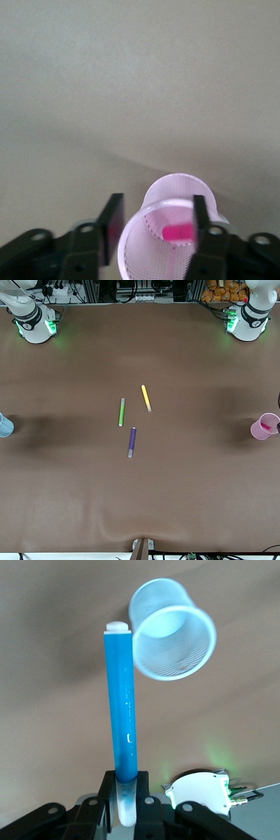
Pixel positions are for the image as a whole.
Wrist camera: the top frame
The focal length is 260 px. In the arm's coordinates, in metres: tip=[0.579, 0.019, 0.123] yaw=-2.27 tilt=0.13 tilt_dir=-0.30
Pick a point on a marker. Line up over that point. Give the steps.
Marker: at (178, 231)
Spot straight below the gripper: (161, 204)
Error right in the image ≈ 0.010 m
Error up in the image ≈ -0.049 m
Image right, in the arm's axes = (cos(yaw), sin(yaw)) = (cos(-2.27), sin(-2.27)) = (-0.644, -0.765)
Image up, in the arm's axes = (-sin(yaw), cos(yaw)) = (0.765, -0.644)
Move = error right × image right + error up × image up = 0.010 × (-0.644, -0.765) + (-0.049) × (0.765, -0.644) = (-0.044, 0.024) m
Target = tip + move = (0.579, 0.019) + (-0.044, 0.024) = (0.535, 0.043) m
Length of the move = √((-0.044)² + 0.024²) = 0.050 m
Lined up before moving (within 0.02 m)? 0.050 ≥ 0.02, so no
